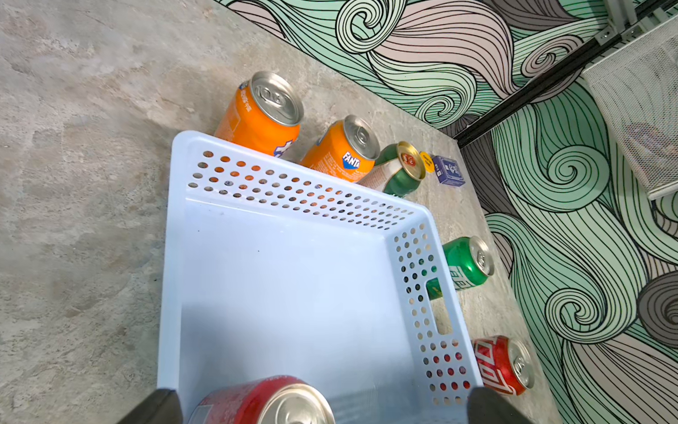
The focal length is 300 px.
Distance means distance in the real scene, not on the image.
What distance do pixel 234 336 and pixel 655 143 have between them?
76.2 centimetres

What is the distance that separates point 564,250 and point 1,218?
3.037ft

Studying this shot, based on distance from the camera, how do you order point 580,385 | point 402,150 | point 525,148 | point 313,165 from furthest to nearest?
point 525,148 → point 580,385 → point 402,150 → point 313,165

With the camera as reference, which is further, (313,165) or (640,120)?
(640,120)

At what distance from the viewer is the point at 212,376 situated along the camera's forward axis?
239 mm

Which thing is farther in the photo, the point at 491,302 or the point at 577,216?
the point at 577,216

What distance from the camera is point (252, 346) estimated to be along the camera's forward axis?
0.27m

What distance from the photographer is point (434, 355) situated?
381 millimetres

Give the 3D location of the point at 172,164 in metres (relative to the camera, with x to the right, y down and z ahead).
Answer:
(-0.122, -0.032, 0.214)

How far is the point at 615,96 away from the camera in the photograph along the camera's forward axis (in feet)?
2.08

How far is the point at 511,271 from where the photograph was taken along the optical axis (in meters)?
0.79

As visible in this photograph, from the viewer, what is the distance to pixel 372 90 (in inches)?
28.45

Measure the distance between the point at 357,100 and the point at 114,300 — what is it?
522 millimetres

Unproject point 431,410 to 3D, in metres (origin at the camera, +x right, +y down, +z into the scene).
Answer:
(0.114, 0.232, 0.365)

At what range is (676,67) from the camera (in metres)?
0.58

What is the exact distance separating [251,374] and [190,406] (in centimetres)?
5.5

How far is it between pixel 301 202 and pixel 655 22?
798mm

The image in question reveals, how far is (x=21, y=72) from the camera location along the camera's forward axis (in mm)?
248

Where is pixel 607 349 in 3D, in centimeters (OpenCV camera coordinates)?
(55.8, 27.0, 63.9)

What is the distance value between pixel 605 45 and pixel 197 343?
3.120 feet

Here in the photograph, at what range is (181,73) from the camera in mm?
359

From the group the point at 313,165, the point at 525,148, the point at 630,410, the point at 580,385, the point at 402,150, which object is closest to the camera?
the point at 313,165

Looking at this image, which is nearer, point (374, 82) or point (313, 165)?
point (313, 165)
